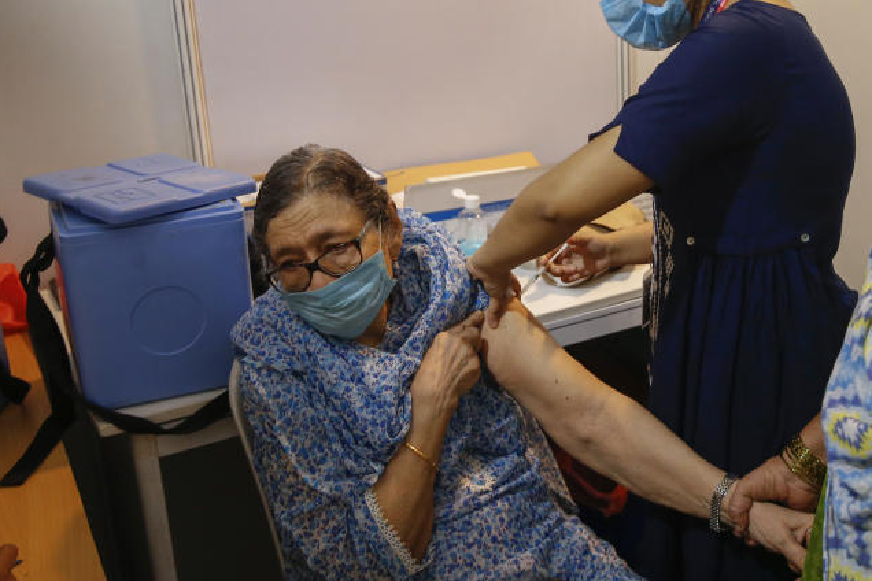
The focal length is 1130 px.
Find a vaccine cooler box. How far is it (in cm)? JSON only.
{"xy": [150, 273], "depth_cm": 155.7}
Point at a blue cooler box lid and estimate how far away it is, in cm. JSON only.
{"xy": [137, 188], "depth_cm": 159.8}
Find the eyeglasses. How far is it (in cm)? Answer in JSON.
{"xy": [324, 263], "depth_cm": 140.7}
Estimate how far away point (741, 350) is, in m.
1.374
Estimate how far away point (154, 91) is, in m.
2.129
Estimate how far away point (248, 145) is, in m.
2.224
